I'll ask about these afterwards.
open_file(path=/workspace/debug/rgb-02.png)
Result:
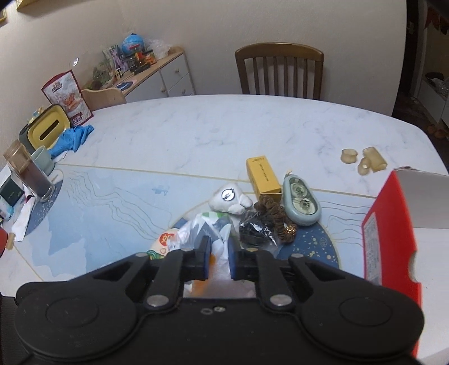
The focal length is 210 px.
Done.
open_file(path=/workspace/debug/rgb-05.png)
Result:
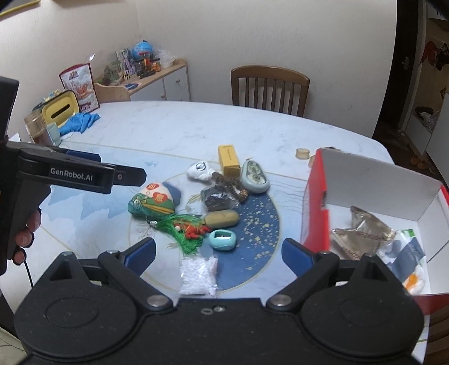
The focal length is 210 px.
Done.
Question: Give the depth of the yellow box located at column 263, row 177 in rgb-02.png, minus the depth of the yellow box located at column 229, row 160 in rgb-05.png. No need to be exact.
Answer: -10 cm

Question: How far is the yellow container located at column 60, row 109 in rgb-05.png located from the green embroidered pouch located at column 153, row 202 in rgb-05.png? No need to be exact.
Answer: Roughly 72 cm

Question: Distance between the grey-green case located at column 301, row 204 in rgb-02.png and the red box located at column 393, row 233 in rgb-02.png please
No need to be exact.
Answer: Roughly 13 cm

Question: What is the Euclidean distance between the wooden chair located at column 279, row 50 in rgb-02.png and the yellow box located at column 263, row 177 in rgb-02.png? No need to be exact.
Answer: Roughly 92 cm

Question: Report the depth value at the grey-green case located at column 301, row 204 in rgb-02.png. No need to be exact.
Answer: Roughly 26 cm

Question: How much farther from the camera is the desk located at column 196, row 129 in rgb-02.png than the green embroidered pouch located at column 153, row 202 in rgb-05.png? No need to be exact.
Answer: 14 cm

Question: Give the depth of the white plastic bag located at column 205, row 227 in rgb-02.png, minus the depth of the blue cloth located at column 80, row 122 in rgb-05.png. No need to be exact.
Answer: -47 cm

